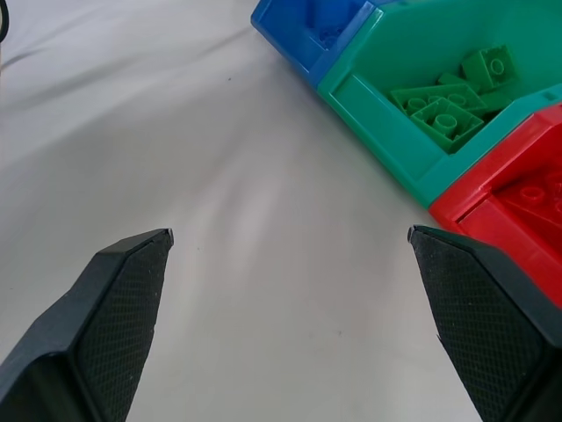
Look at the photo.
Which is further off, pixel (451, 301) or pixel (402, 98)?
Answer: pixel (402, 98)
dist pixel (287, 129) to pixel (241, 197)? (in centimeters)
Answer: 7.1
Say the depth of pixel (342, 116). (in centimeters)
Answer: 23.1
For my depth test, please say which of pixel (287, 129) and pixel (241, 197) is the farther object.
Answer: pixel (287, 129)
What's the distance to pixel (443, 105) from the camera position? (in centimeters)
Answer: 21.8
Under 10 centimeters from the camera, pixel (241, 227)? Answer yes or no.
Answer: No
What's the length of the vector from pixel (241, 227) to pixel (443, 105)? (in centimeters)
Answer: 14.8
